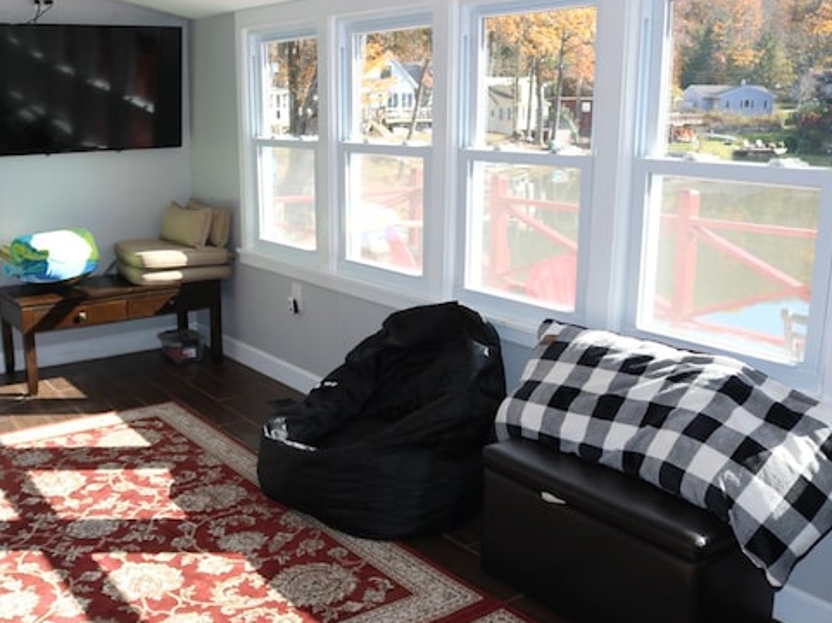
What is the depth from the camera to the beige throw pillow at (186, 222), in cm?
540.6
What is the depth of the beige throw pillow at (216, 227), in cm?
538.3
